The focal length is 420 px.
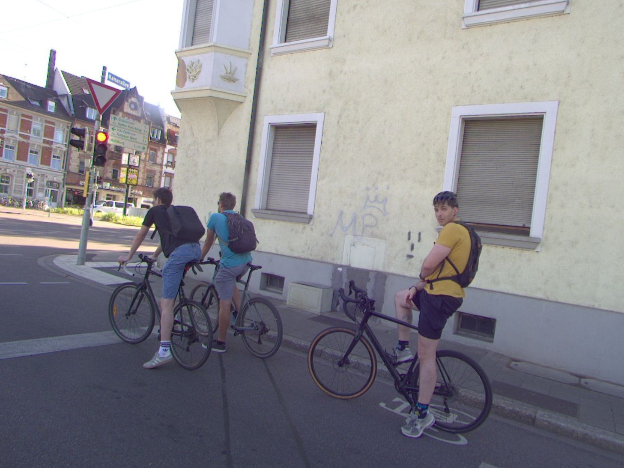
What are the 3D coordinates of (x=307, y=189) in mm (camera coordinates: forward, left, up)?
(8455, 71, 846)

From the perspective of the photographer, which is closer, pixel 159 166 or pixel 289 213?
pixel 289 213

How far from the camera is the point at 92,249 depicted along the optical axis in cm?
1478

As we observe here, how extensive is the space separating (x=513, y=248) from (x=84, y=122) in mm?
62775

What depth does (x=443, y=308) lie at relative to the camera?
3388 millimetres

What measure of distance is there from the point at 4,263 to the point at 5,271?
1162mm

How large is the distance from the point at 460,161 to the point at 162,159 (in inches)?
2640

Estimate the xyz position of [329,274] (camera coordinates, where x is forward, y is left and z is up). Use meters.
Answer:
(7.78, -0.34, -0.71)

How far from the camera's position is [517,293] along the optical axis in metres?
6.03

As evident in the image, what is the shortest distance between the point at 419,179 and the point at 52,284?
687 centimetres

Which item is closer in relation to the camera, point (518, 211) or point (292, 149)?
point (518, 211)

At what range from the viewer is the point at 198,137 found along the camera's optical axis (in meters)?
10.2

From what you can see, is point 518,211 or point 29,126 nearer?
point 518,211

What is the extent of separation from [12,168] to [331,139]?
56588mm

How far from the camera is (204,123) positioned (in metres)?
9.96

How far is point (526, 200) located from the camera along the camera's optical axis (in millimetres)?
6155

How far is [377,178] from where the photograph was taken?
24.3 ft

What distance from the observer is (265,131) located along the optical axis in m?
8.94

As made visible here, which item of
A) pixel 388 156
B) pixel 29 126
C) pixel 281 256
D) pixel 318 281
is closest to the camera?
pixel 388 156

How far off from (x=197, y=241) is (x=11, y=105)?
5848 cm

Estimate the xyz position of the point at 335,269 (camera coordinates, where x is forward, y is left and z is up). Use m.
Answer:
(7.71, -0.44, -0.62)

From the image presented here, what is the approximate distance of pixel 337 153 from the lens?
7.91 m

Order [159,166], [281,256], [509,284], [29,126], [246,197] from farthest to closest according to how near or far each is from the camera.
[159,166]
[29,126]
[246,197]
[281,256]
[509,284]
